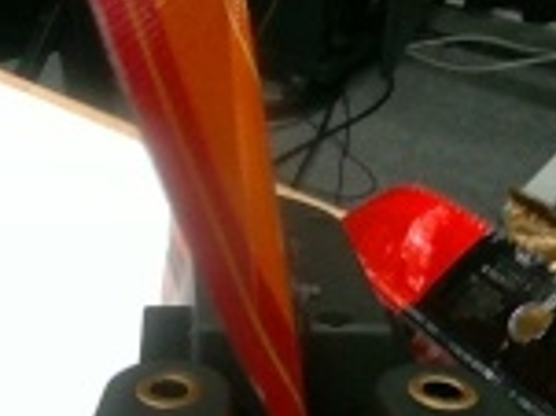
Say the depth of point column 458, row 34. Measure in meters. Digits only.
2.189
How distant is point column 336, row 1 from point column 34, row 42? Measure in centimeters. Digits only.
67.4
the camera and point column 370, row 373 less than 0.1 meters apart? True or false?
true
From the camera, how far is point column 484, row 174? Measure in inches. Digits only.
67.0
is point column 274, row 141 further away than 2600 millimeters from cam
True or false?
false
